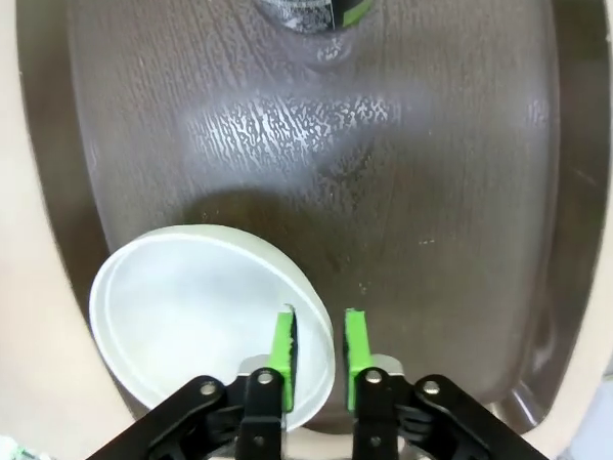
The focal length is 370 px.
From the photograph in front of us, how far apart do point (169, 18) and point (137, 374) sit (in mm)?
175

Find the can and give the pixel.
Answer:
(315,6)

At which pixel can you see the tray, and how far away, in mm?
[442, 183], 168 mm

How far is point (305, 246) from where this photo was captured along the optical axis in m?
0.18

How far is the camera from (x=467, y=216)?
17.3 centimetres

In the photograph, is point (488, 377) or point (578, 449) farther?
point (578, 449)

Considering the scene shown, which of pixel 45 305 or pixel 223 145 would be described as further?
pixel 45 305

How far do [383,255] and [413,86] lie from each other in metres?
0.08

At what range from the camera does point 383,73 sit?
0.495ft

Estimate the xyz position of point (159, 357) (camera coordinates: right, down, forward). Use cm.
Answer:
(-7.5, 6.4, 17.2)

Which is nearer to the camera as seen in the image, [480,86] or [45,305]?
[480,86]

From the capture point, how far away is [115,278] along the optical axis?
15.1cm

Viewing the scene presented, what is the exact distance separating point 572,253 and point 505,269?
0.04 meters

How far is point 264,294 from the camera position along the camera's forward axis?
163 mm

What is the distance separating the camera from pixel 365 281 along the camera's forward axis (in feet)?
0.62

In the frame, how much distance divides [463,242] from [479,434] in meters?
0.12

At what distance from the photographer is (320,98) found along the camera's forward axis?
0.16 m

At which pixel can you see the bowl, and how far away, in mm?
(199, 318), 172 mm

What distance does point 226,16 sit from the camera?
146 mm

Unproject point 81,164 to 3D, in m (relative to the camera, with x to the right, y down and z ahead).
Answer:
(-0.123, -0.036, 0.175)
